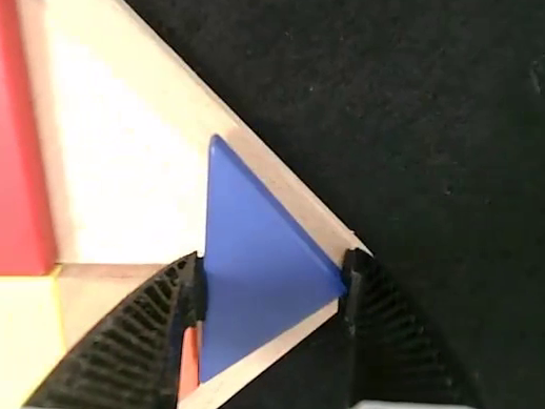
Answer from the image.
The camera sees pixel (x=259, y=209) at a depth of 116 mm.
The estimated distance from the blue triangle at (x=260, y=277) to pixel (x=180, y=154) is 37 mm.
From the viewpoint of this photo, the blue triangle at (x=260, y=277) is 122 mm away.
From the look of it, pixel (x=355, y=274) is 116 mm from the camera.
Going straight from pixel (x=265, y=211) to pixel (x=231, y=312) covers 30 mm.
In the depth comparison of pixel (x=199, y=15) and pixel (x=76, y=288), the closer one is pixel (x=199, y=15).
The distance between the lens and pixel (x=180, y=154) is 120 mm.
Pixel (x=265, y=211) sits 116 mm from the camera.
